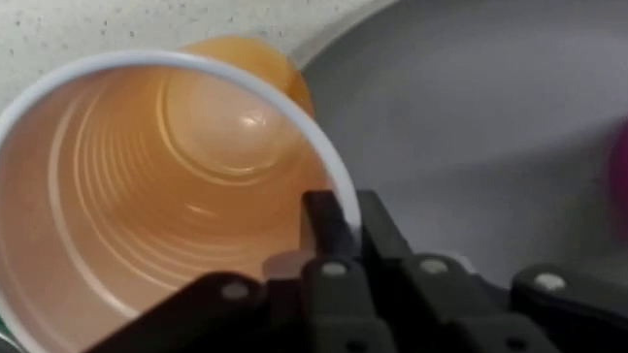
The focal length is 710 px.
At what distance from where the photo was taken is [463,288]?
124mm

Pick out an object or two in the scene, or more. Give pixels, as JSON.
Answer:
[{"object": "orange cup", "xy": [149, 199]}]

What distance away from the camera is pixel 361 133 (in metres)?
0.327

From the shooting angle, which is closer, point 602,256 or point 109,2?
point 109,2

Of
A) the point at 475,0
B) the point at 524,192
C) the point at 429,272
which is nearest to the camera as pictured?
the point at 429,272

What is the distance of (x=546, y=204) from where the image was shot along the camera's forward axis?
341 mm

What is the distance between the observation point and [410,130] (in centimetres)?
32.6

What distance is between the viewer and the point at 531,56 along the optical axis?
307 mm

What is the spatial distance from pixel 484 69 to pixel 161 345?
238 millimetres

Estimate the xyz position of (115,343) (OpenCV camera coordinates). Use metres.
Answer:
(-0.030, 0.025, 0.103)

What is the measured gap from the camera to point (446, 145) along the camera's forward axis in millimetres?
329

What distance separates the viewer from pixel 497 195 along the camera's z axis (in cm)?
34.0

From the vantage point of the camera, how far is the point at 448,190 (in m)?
0.340

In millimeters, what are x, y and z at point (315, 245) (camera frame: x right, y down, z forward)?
(0, 14, 144)

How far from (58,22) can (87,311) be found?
0.166 meters

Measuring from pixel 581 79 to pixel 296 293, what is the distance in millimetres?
225

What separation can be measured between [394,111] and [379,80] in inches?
0.64

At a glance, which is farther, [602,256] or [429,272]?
[602,256]
